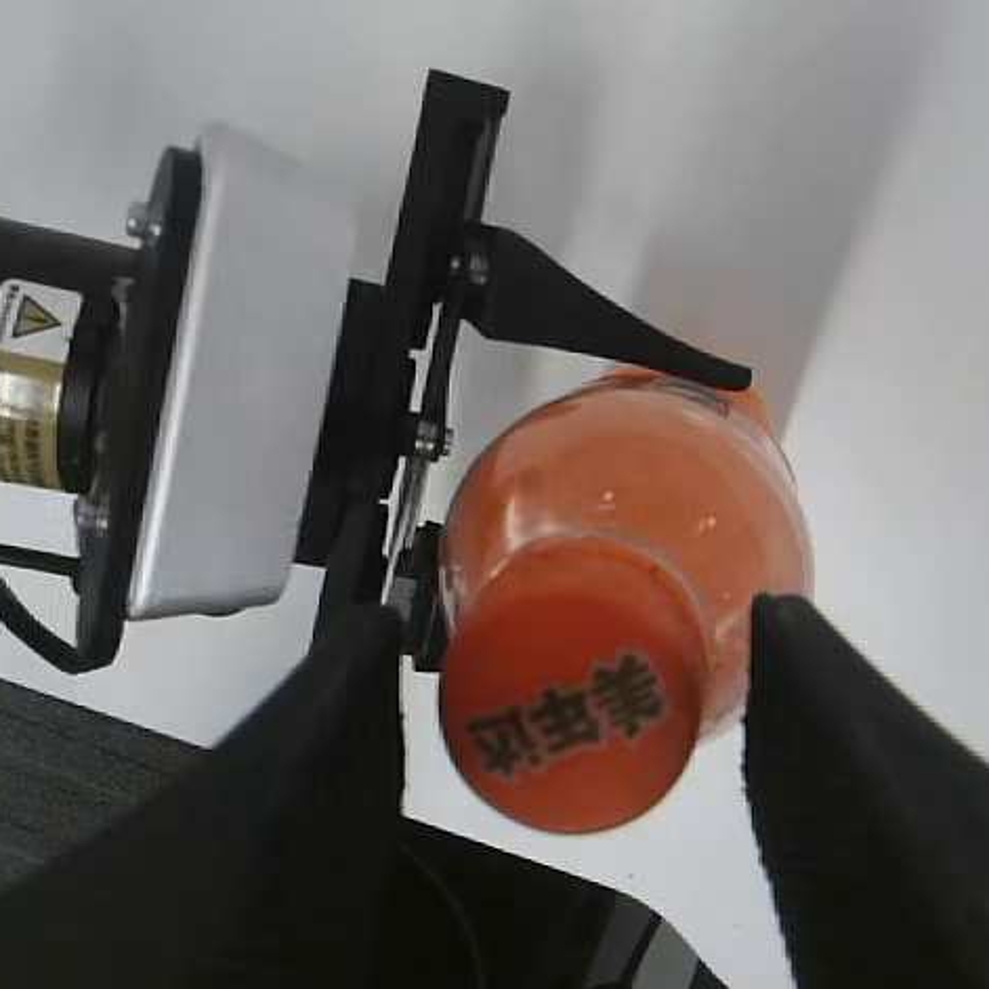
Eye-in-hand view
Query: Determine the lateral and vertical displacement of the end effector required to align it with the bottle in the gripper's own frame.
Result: 0.003m to the left; 0.013m up.
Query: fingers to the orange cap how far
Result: 0.011m.
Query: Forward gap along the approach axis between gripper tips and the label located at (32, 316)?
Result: 0.107m.
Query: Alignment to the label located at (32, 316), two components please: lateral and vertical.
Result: 0.108m to the left; 0.014m up.
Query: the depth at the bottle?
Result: 0.111m.
